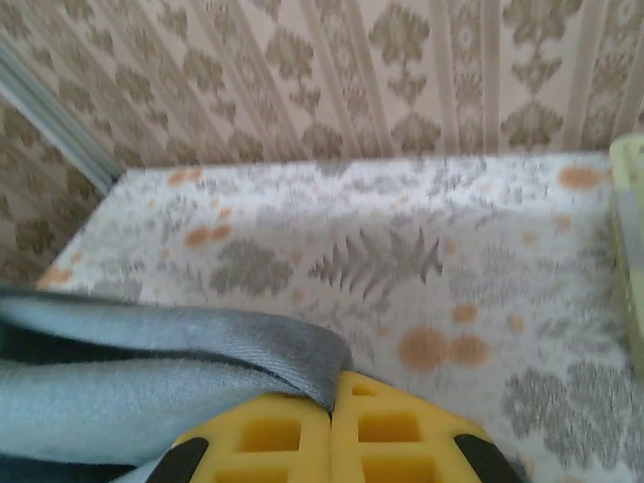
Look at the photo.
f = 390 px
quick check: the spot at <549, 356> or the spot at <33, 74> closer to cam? The spot at <549, 356> is closer.
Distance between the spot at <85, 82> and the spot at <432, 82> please I'd say 555 mm.
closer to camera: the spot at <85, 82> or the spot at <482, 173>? Looks like the spot at <482, 173>.
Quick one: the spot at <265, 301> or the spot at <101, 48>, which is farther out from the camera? The spot at <101, 48> lies farther out.
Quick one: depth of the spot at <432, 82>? I'd say 470 mm.
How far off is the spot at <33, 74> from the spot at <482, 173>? The distance is about 735 mm.
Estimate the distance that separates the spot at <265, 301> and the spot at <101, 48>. The distance is about 455 mm.
